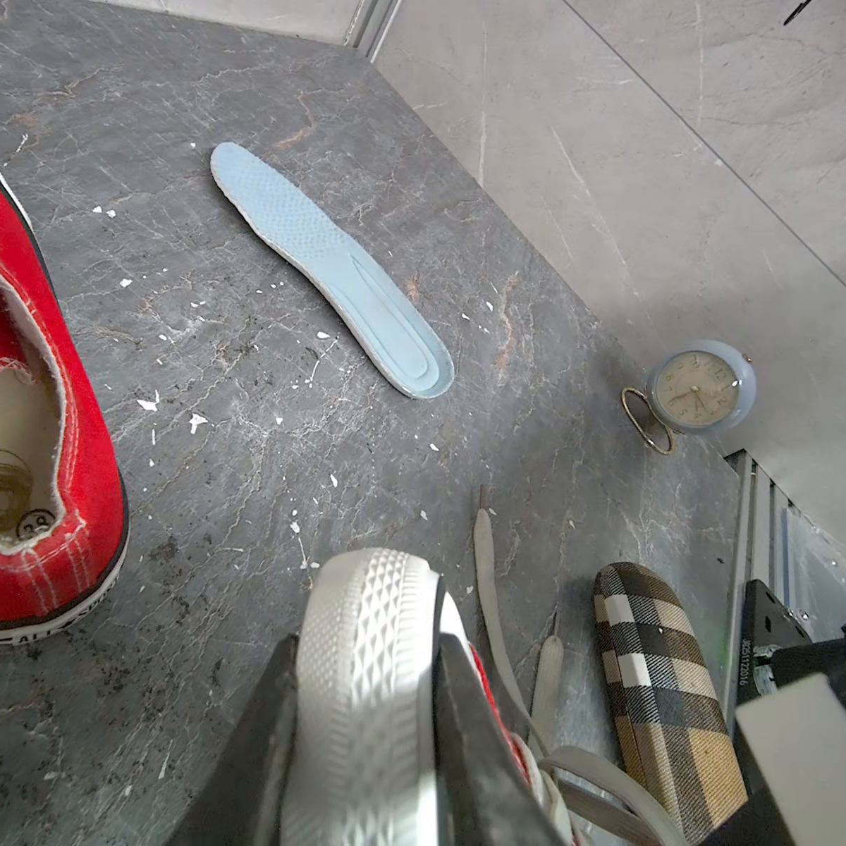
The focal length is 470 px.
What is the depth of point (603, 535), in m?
0.37
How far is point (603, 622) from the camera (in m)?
0.30
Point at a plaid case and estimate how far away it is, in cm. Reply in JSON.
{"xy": [677, 753], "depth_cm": 25.2}
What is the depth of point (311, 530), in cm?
24.6
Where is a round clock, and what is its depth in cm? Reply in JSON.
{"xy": [701, 385], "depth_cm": 45.2}
